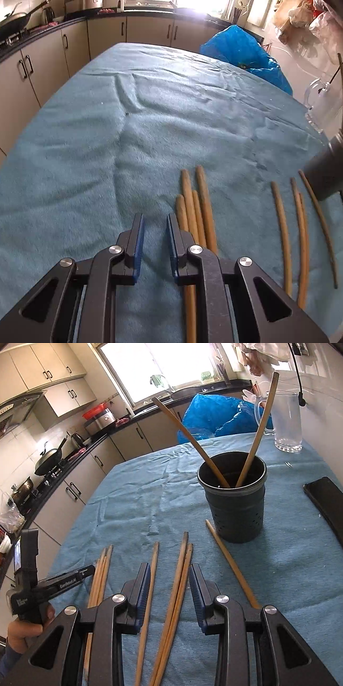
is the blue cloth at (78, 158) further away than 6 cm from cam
Yes.

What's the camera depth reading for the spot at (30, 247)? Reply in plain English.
Its depth is about 8.6 cm.

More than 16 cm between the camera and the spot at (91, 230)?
No.

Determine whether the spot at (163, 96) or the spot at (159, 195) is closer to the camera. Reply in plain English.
Pretty sure it's the spot at (159, 195).

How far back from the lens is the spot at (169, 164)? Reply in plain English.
15.7 cm from the camera.

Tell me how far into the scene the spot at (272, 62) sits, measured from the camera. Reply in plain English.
About 43.6 cm.

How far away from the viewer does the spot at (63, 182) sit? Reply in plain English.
The spot at (63, 182) sits about 12.4 cm away.

